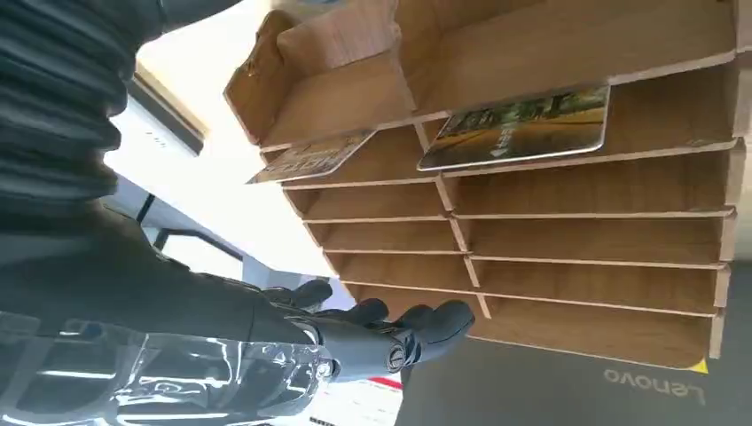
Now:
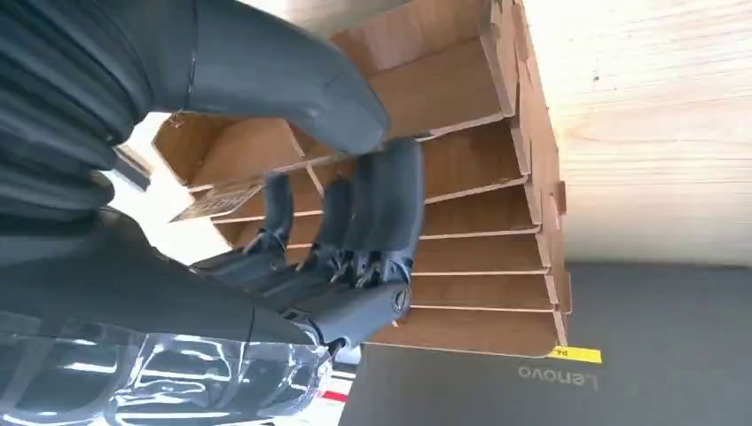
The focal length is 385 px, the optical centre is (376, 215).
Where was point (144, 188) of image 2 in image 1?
[197, 152]
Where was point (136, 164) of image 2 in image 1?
[189, 125]
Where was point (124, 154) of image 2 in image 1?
[177, 113]
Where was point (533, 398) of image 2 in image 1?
[624, 407]
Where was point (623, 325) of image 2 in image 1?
[735, 332]
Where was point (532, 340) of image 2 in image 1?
[669, 347]
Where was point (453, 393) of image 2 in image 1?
[528, 393]
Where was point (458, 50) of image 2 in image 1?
out of view
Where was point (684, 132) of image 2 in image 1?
out of view
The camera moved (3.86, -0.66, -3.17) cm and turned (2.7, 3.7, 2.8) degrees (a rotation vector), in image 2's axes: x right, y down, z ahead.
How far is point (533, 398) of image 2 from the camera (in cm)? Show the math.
Match in image 1: (624, 407)
Lens distortion: small
With the camera's turn undone = (624, 407) rotated by (-2.7, -3.7, -2.8) degrees = (605, 410)
Disparity in x = 605 - 533 = 72 px
Pixels from centre = 605 - 376 = 229 px
Depth = (focal length × move right - pixels from centre × move ahead) / disparity = (385 × 3.86 - 229 × (-3.17)) / 72 = (1486.1 - (-725.93)) / 72 = 2212.03 / 72 = 30.7 cm
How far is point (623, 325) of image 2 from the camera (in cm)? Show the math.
Match in image 1: (735, 332)
Lens distortion: small
With the camera's turn undone = (735, 332) rotated by (-2.7, -3.7, -2.8) degrees = (701, 328)
Disparity in x = 701 - 623 = 78 px
Pixels from centre = 701 - 376 = 325 px
Depth = (focal length × move right - pixels from centre × move ahead) / disparity = (385 × 3.86 - 325 × (-3.17)) / 78 = (1486.1 - (-1030.25)) / 78 = 2516.35 / 78 = 32.3 cm
